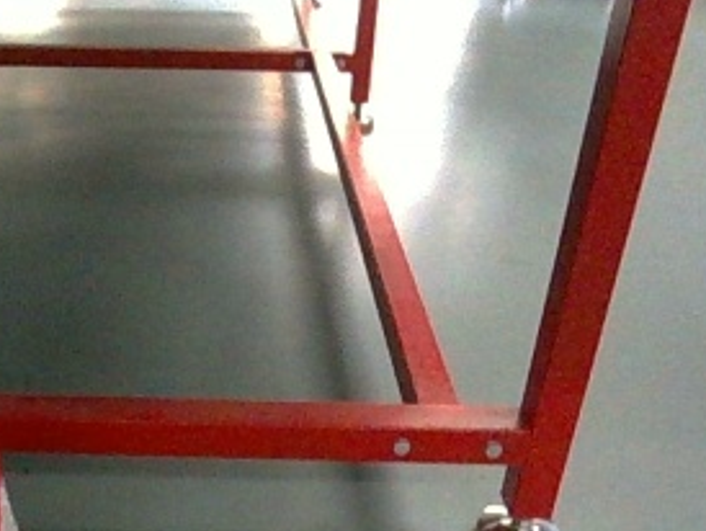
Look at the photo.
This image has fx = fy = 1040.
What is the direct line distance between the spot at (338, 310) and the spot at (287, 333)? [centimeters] roughly 10.0 cm
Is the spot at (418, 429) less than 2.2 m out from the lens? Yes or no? yes
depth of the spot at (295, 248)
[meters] roughly 1.553 m
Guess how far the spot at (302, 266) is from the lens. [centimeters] roughly 149.3 cm
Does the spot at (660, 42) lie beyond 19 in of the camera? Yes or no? yes
